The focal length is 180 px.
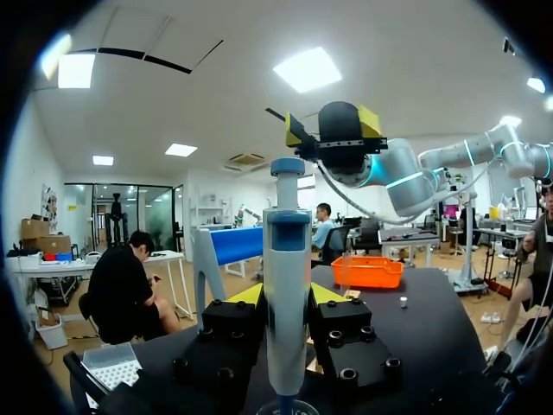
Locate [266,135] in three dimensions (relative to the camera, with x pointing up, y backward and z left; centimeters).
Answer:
(151.8, -320.0, 35.0)

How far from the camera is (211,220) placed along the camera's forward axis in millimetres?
4860

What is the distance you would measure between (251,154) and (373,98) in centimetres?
294.5

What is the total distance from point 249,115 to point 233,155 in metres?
1.73

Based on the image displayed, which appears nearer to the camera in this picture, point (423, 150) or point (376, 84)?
point (376, 84)

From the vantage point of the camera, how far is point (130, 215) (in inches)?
156.53

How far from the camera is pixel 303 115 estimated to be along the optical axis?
2.58 meters

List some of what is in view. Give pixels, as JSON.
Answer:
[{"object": "pipette", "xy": [287, 260]}]

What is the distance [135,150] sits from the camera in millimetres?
2745

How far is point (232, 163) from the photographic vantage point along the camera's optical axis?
183.63 inches

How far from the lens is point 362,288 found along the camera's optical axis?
62.4 cm

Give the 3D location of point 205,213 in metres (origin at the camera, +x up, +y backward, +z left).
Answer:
(0.085, -4.742, 2.210)

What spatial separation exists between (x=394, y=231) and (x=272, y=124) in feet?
8.35

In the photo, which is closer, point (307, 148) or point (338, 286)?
point (307, 148)

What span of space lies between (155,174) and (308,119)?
4.69 metres

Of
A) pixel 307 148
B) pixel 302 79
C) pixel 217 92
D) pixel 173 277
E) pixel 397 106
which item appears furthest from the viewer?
pixel 173 277

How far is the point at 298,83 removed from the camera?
1.72m

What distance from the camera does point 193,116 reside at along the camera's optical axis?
221.4cm
